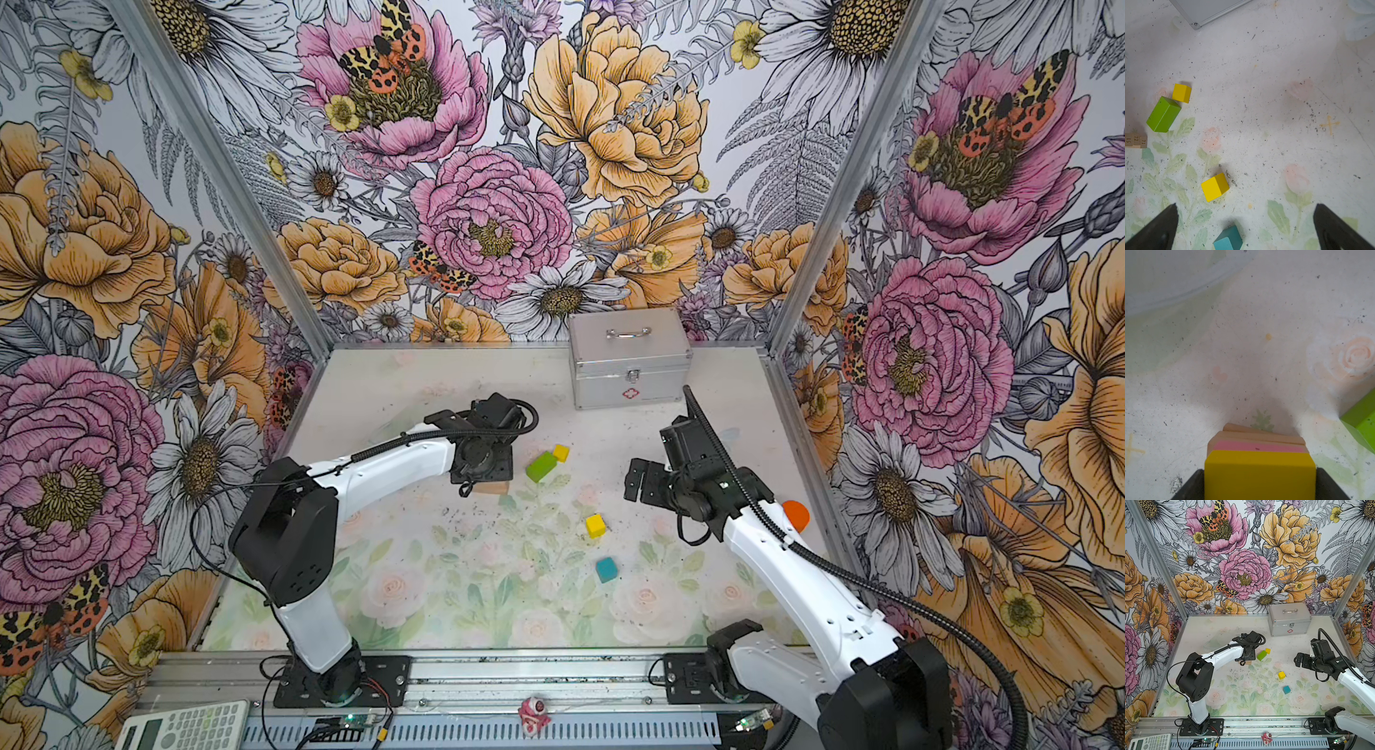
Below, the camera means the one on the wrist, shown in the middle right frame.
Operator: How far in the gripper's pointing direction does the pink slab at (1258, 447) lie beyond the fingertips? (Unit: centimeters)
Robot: Around 1.6 cm.
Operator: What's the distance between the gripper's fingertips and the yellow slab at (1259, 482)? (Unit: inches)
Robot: Around 0.3 in.
